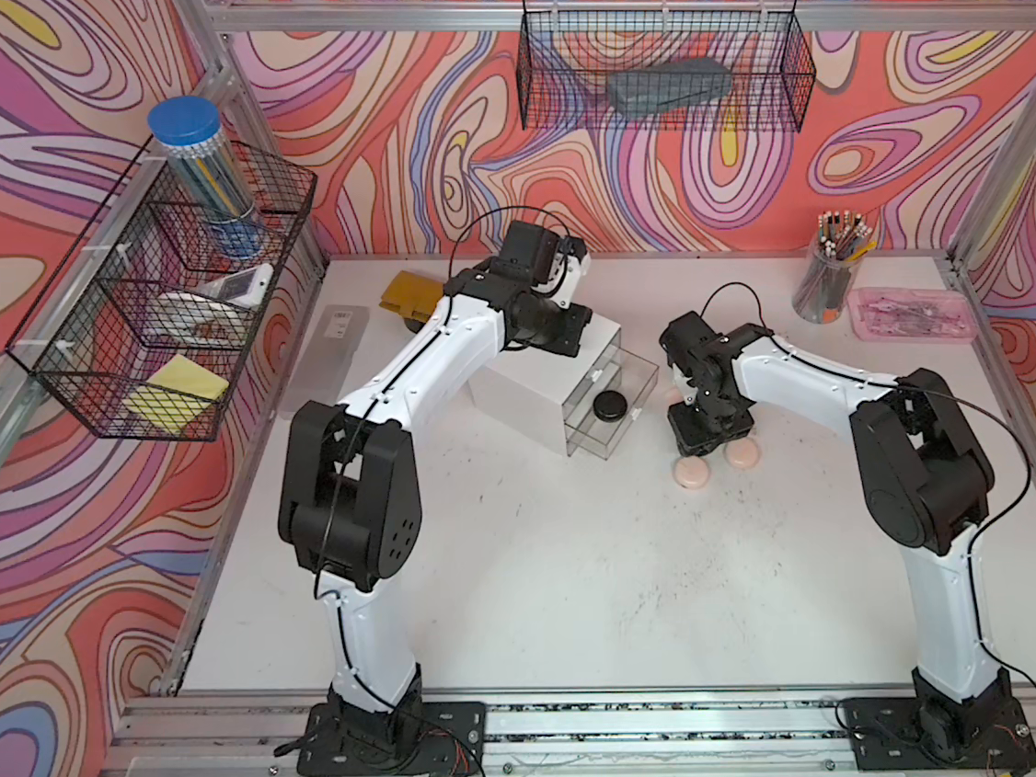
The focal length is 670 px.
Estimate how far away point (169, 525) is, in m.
0.859
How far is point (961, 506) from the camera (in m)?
0.562
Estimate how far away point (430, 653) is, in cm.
83.2
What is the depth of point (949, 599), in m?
0.594
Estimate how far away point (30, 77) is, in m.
0.651
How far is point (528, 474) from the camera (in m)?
0.967
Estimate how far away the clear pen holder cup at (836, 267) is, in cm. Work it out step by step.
Opposite edges: (822, 324), (851, 210)
True span ≈ 19.1 cm
Span in pixels = sqrt((851 - 822)^2 + (324 - 210)^2) = 118 px
Distance = focal length * true span / span in pixels = 670 * 19.1 / 118 = 108.4 cm
